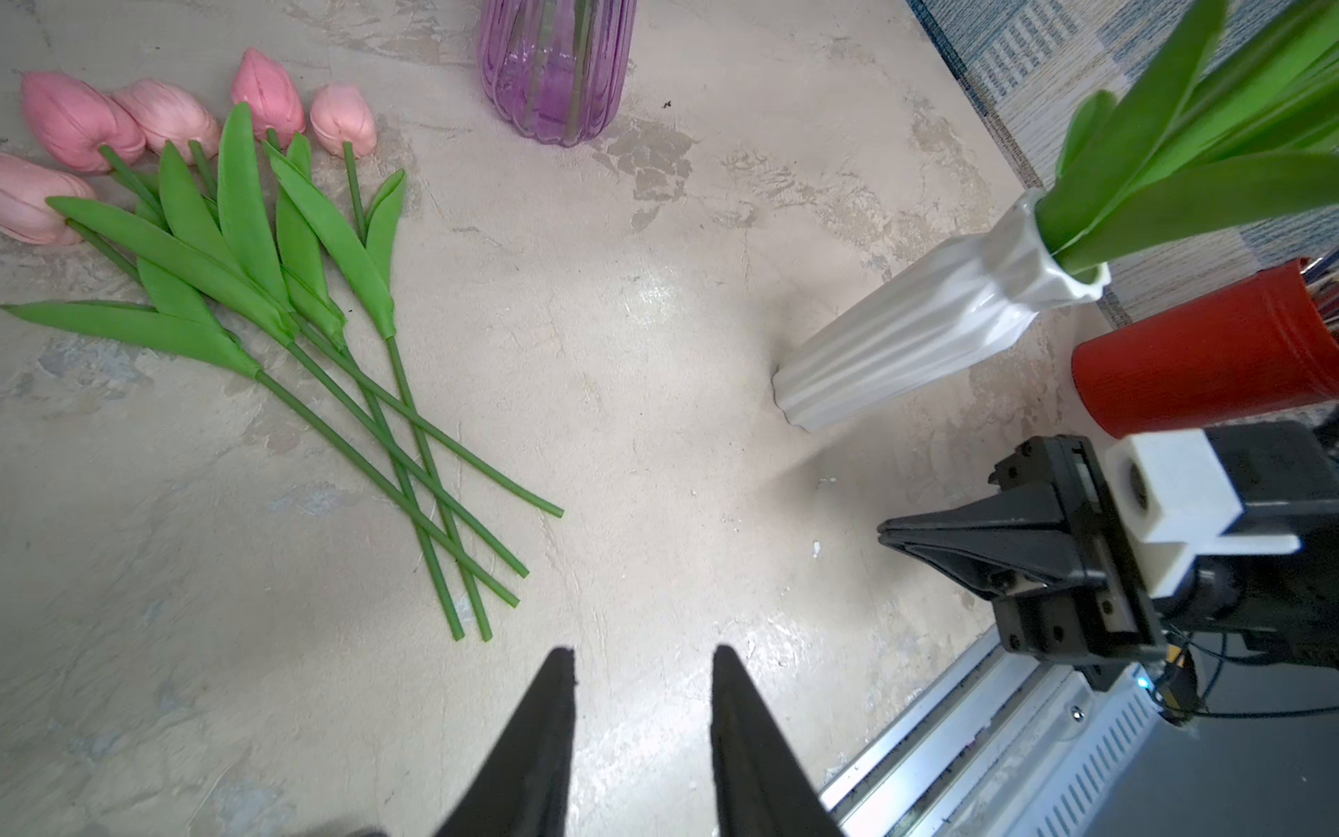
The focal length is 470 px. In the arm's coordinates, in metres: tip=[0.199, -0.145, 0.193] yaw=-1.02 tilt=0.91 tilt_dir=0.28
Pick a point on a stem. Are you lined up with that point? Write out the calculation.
Stem: pixel (272, 385)
Spot straight below the gripper: (542, 635)
Gap right in the image ~ -0.149 m
Gap up in the image ~ 0.114 m
Image right, in the arm's axes = (cos(yaw), sin(yaw)) = (cos(-1.02), sin(-1.02)) = (0.523, -0.852)
Image up, in the arm's axes = (-sin(yaw), cos(yaw)) = (0.852, 0.523)
Move = gap right * image right + gap up * image up = -0.149 * (0.523, -0.852) + 0.114 * (0.852, 0.523) = (0.019, 0.187) m
New position = tip + move = (0.199, -0.145) + (0.019, 0.187) = (0.218, 0.042) m
Length of the move = sqrt(0.019**2 + 0.187**2) = 0.188 m
Lined up (within 0.02 m)? 0.188 >= 0.02, so no
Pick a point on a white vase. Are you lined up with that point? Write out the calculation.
White vase: pixel (950, 312)
Spot straight below the gripper: (542, 635)
Gap right in the image ~ 0.166 m
Gap up in the image ~ 0.134 m
Image right, in the arm's axes = (cos(yaw), sin(yaw)) = (cos(-1.02), sin(-1.02)) = (0.523, -0.852)
Image up, in the arm's axes = (-sin(yaw), cos(yaw)) = (0.852, 0.523)
Move = gap right * image right + gap up * image up = 0.166 * (0.523, -0.852) + 0.134 * (0.852, 0.523) = (0.201, -0.071) m
New position = tip + move = (0.199, -0.145) + (0.201, -0.071) = (0.400, -0.216) m
Length of the move = sqrt(0.201**2 + (-0.071)**2) = 0.213 m
Lined up (within 0.02 m)? 0.213 >= 0.02, so no
